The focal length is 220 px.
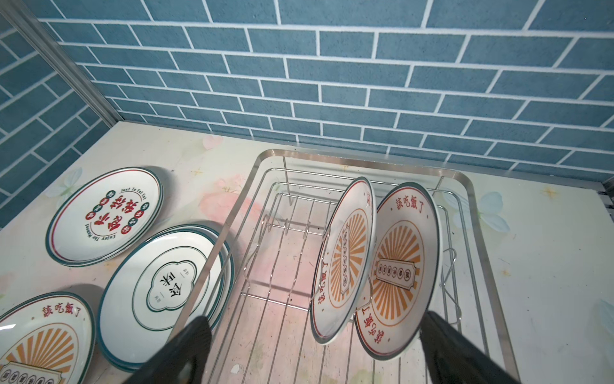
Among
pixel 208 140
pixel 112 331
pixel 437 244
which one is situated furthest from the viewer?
pixel 208 140

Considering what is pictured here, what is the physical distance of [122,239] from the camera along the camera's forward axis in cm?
39.3

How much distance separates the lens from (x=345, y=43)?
349mm

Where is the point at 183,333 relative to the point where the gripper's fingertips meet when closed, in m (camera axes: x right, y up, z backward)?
(-0.047, 0.005, 0.015)

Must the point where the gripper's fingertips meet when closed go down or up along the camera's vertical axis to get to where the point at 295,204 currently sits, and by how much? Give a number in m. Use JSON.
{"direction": "up", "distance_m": 0.045}

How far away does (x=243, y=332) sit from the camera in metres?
0.311

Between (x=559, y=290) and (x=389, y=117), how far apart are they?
0.365 meters

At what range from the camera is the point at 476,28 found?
29.6 cm

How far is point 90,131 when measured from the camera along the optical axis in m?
0.601

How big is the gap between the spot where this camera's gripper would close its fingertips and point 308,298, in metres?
0.251

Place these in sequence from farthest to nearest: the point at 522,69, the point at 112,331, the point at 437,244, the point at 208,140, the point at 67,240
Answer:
1. the point at 208,140
2. the point at 67,240
3. the point at 522,69
4. the point at 112,331
5. the point at 437,244

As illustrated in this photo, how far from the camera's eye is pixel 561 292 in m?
0.313

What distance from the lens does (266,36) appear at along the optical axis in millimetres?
369

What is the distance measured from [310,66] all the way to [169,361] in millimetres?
427

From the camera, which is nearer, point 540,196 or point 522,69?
point 522,69

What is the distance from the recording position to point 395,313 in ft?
0.745

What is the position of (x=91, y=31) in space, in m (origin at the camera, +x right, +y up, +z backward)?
(-0.457, 0.330, -0.448)

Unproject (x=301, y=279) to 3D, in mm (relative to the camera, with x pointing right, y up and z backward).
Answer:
(-17, -117, -346)

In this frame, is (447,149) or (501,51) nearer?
(501,51)

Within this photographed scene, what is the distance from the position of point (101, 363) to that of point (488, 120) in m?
0.711

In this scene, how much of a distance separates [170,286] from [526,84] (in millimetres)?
623

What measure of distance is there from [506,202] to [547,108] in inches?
6.06

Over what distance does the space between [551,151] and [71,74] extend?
1068 millimetres

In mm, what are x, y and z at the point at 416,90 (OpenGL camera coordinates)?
(182, 182, -377)

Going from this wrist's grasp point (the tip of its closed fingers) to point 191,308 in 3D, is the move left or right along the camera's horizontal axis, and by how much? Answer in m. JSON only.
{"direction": "left", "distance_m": 0.127}

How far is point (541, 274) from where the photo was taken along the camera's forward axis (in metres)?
0.327

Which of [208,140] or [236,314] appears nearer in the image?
[236,314]
